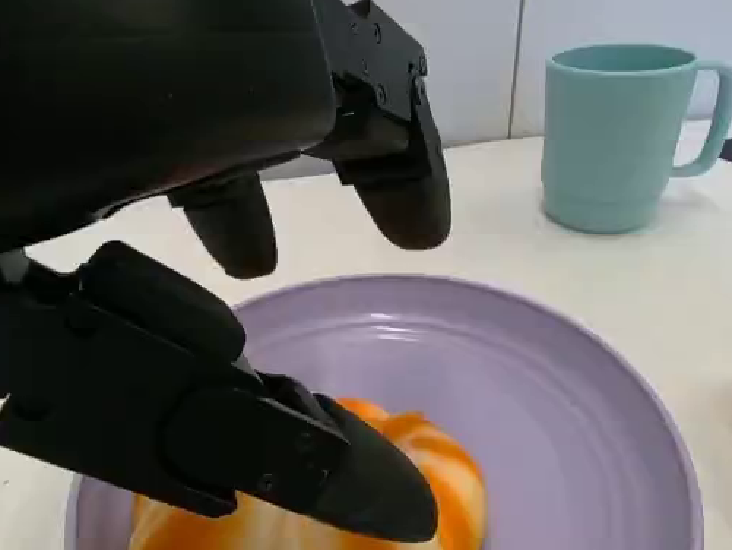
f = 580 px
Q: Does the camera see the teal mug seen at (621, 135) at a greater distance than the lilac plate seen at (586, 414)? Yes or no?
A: Yes
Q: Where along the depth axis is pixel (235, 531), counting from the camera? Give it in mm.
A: 148 mm
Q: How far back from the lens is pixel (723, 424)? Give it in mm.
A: 231 mm
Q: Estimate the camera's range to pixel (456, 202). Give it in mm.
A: 416 mm
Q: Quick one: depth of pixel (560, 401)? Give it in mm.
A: 230 mm
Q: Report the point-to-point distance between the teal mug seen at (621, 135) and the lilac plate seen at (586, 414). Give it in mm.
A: 181 mm
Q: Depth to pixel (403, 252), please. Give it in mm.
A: 362 mm
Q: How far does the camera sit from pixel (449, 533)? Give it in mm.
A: 162 mm
